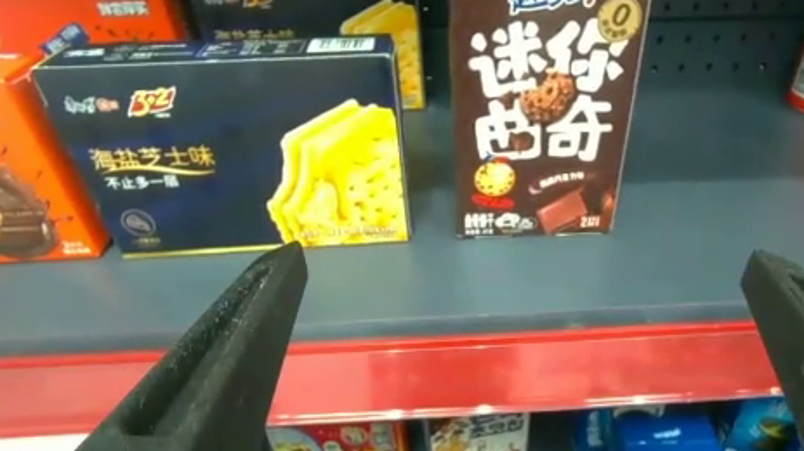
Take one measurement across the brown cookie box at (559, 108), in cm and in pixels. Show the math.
Actual size ≈ 8.8 cm
Opposite edges: (454, 108), (631, 108)
Size in the image = 631 - 454 = 177 px
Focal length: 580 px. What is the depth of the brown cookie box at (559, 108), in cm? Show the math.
Depth = focal length × actual size / size in the image = 580 × 8.8 / 177 = 28.8 cm
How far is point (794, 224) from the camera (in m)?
0.344
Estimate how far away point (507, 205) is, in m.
0.314
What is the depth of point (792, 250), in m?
0.324
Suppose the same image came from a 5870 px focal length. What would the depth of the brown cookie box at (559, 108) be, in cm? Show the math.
Depth = focal length × actual size / size in the image = 5870 × 8.8 / 177 = 291.8 cm
